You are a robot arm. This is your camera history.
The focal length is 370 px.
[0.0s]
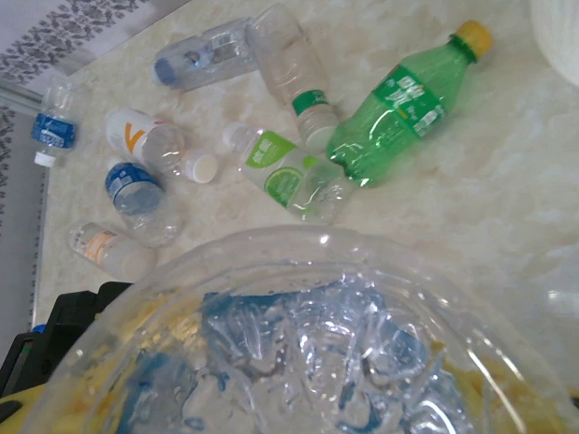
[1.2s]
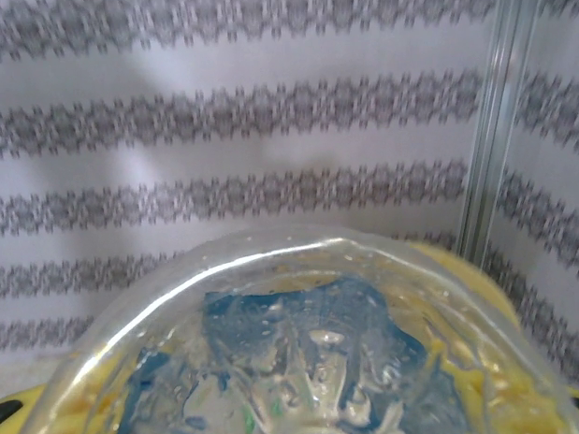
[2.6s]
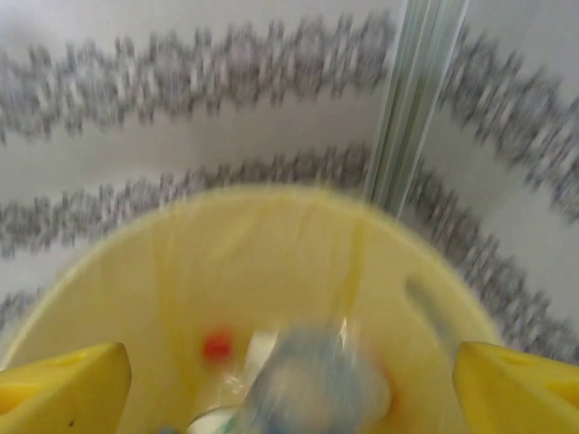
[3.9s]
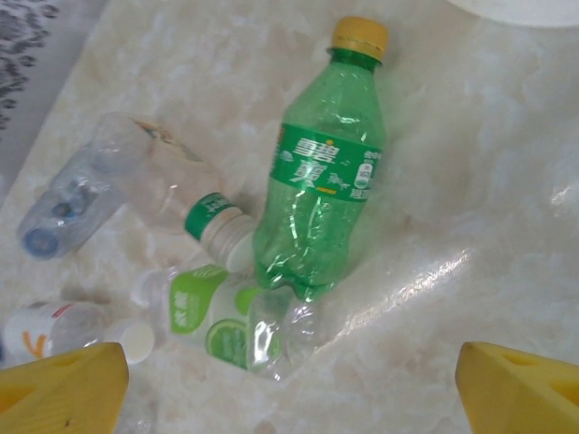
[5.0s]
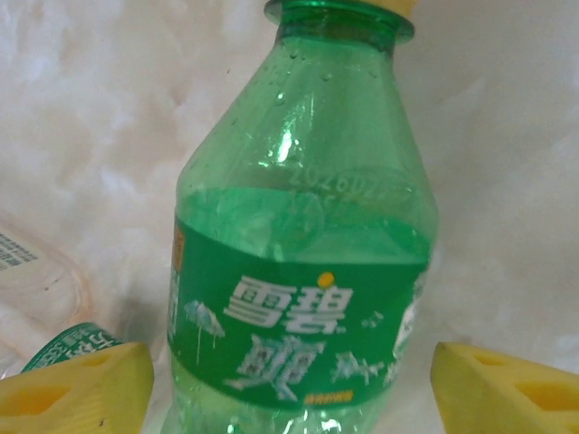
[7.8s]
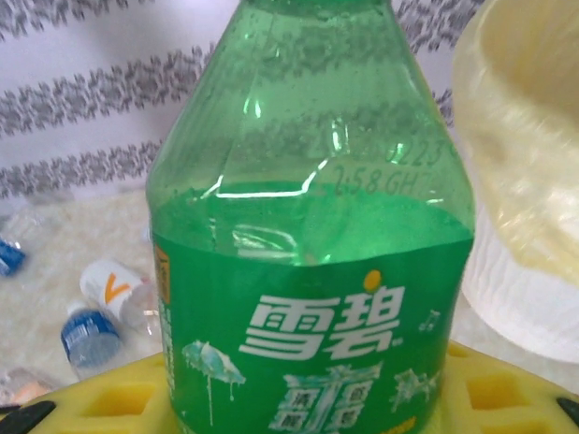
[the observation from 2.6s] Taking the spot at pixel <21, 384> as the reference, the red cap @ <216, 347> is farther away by 315 millimetres.
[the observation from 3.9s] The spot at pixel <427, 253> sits 226 millimetres from the camera.
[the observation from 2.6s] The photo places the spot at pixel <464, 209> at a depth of 345 millimetres.
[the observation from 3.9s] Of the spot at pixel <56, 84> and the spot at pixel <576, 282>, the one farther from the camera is the spot at pixel <56, 84>.
